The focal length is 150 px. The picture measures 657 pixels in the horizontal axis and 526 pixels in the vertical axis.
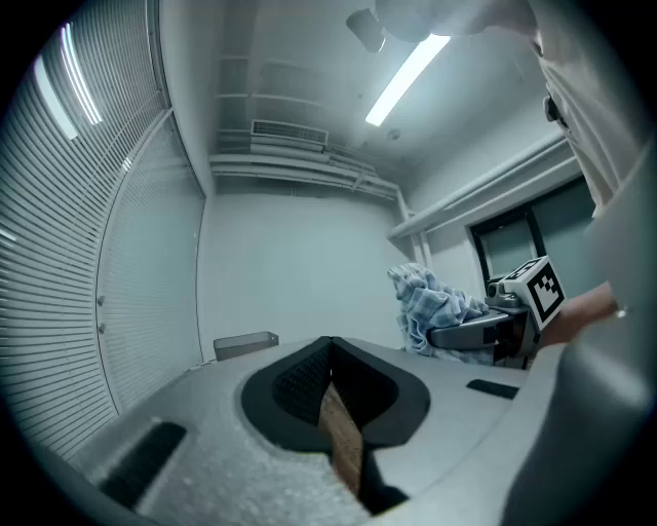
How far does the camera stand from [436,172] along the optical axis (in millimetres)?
1931

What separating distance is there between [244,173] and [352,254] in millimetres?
1825

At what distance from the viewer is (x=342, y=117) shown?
1.648 metres

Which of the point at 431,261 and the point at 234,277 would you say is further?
the point at 431,261

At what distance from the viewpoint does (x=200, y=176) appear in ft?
3.963

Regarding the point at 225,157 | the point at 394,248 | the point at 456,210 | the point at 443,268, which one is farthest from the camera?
the point at 394,248

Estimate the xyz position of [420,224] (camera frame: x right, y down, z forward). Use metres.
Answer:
(1.353, -0.554, 2.086)

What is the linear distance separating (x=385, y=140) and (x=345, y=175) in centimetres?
95.7

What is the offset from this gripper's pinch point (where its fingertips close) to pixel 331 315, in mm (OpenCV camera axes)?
(11, 636, 1788)

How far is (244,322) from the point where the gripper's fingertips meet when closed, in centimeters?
182.6

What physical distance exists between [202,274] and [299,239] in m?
1.225

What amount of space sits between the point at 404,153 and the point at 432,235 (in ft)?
4.941

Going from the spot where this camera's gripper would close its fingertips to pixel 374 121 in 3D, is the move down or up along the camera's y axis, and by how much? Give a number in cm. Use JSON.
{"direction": "up", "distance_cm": 151.2}

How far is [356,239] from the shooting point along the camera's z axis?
2333mm

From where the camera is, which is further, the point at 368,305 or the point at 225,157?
the point at 368,305

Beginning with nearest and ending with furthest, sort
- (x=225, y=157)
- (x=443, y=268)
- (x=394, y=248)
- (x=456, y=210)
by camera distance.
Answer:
(x=225, y=157) → (x=456, y=210) → (x=443, y=268) → (x=394, y=248)

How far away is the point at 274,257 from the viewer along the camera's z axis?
1847 mm

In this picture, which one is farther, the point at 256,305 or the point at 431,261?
the point at 431,261

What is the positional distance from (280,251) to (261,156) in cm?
116.9

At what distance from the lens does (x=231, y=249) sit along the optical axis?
1686 millimetres

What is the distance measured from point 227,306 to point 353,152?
2.638 metres

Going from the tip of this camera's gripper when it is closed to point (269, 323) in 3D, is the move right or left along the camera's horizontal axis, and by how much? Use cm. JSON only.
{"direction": "left", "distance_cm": 69.2}

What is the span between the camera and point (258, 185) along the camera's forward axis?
6.610 ft

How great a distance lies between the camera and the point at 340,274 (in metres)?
2.088

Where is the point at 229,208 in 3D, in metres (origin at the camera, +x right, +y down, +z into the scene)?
(-1.331, -0.713, 1.792)

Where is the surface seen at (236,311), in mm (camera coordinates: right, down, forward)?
(-1038, 562, 1537)

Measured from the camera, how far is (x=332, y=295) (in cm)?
197.2
